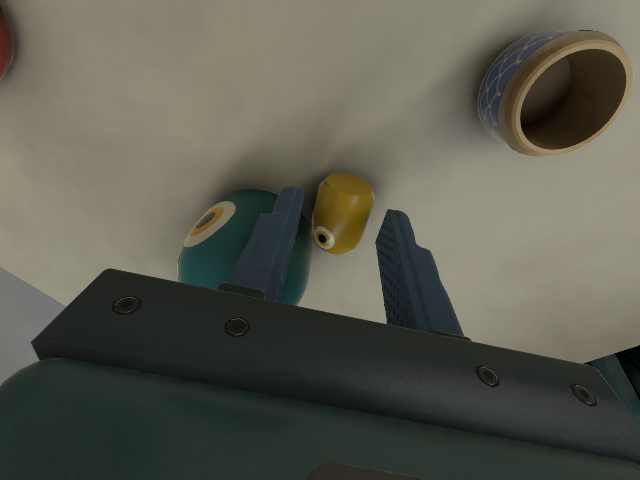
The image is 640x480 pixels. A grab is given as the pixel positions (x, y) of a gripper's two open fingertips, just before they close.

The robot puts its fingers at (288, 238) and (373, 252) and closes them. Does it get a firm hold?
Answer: No

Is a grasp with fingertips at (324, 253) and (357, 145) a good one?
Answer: No

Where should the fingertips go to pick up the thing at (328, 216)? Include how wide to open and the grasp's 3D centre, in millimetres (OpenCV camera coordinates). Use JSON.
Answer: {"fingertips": [[307, 151], [365, 250]], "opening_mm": 70, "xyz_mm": [11, -20, 175]}

